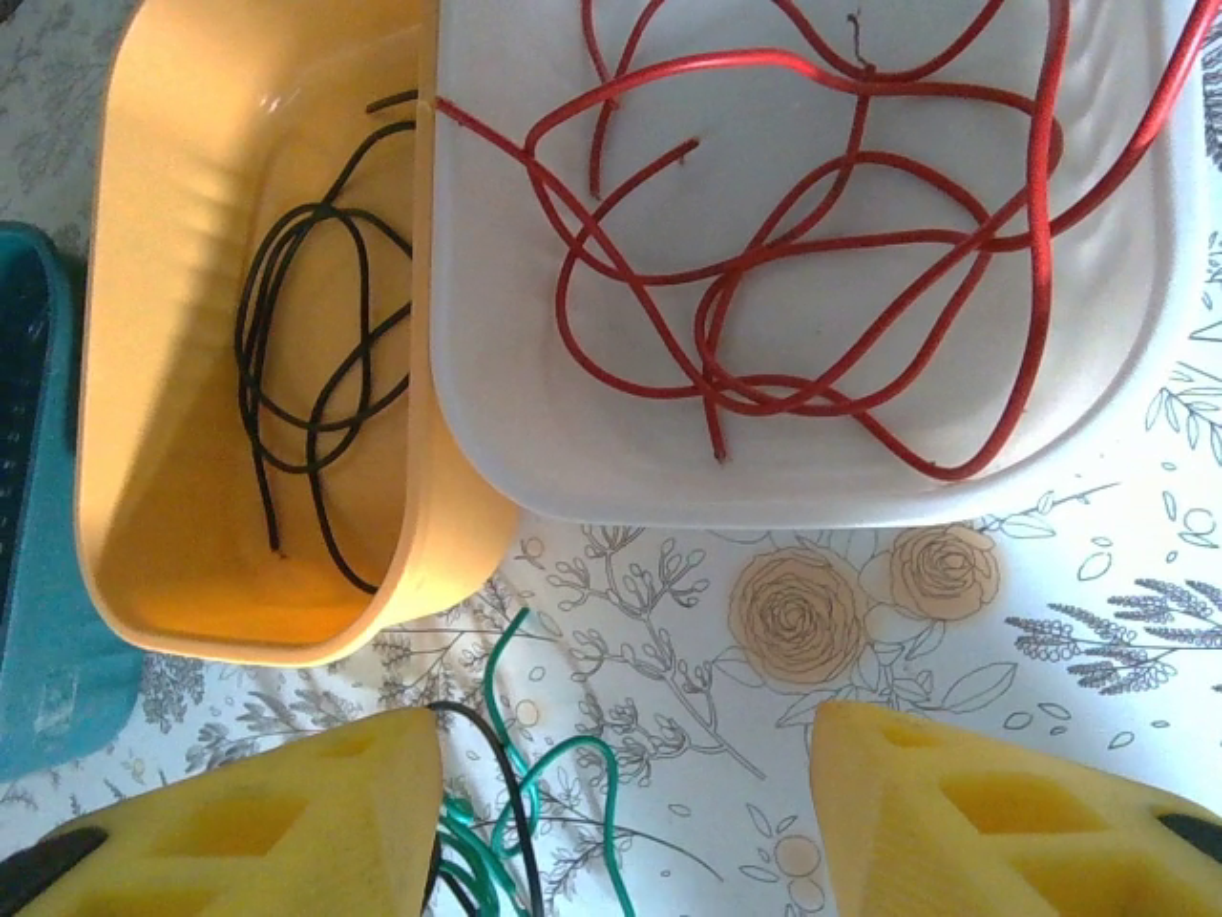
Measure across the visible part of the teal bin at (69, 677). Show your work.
True size ≈ 20.0 cm
Edges: (71, 281), (71, 757)
Size in the image = 757 - 281 = 476 px
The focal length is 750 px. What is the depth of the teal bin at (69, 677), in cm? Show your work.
Depth = focal length · true size / size in the image = 750 · 20.0 / 476 = 31.5 cm
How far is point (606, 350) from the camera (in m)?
0.23
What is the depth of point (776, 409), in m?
0.19
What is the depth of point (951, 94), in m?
0.20
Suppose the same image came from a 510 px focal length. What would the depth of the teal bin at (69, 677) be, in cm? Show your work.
Depth = focal length · true size / size in the image = 510 · 20.0 / 476 = 21.4 cm
